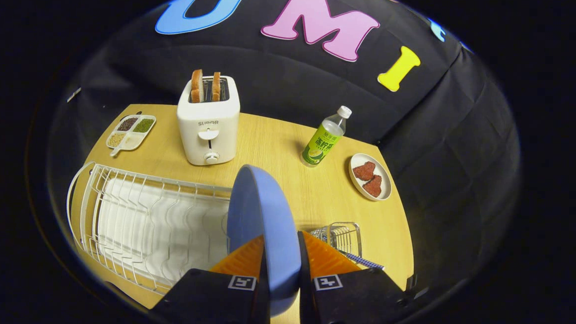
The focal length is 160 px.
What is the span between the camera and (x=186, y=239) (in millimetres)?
216

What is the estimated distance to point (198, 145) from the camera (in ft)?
0.914

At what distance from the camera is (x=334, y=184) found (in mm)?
429

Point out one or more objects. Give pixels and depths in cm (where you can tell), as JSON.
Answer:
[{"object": "wire basket", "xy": [343, 237]}, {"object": "bottle", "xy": [323, 138], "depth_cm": 37.2}, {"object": "checked handle", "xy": [362, 261]}, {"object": "dish rack", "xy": [139, 218]}, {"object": "table", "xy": [283, 143], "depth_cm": 47.0}]

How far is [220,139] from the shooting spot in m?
0.287

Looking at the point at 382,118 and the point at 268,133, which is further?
the point at 382,118

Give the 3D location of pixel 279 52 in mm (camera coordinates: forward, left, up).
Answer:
(401, 26, 398)

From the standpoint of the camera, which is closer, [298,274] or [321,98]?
[298,274]

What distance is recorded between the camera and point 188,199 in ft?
0.874

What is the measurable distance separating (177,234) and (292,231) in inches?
9.87

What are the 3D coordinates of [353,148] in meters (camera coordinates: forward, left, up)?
(0.588, -0.251, 0.063)

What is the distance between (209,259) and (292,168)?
310 millimetres

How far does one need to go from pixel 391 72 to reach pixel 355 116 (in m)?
0.312

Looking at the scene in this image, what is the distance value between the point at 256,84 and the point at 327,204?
1.598ft

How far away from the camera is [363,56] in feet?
1.377

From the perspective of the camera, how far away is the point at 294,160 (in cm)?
44.2

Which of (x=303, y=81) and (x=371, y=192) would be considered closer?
(x=371, y=192)

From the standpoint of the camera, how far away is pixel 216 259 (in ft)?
0.702
